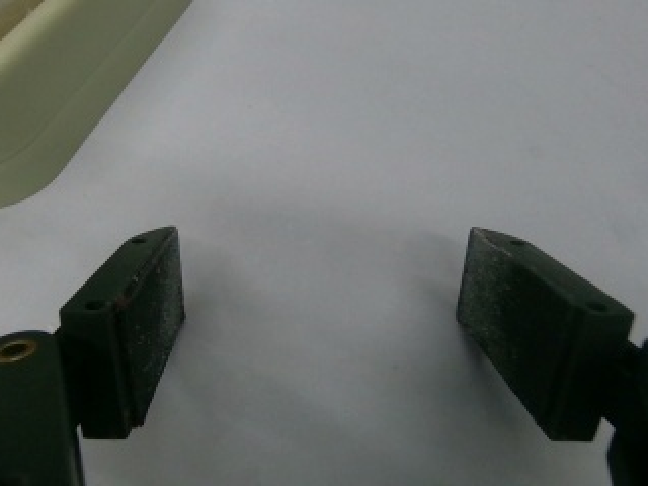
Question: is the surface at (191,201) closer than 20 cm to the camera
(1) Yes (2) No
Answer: 1

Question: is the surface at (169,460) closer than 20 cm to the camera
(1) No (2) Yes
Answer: 2

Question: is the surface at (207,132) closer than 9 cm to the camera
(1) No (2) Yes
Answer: 1

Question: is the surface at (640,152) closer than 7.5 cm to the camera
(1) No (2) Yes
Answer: 1

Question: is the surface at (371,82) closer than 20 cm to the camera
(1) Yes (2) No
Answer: 1

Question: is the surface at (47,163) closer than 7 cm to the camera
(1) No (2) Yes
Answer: 1

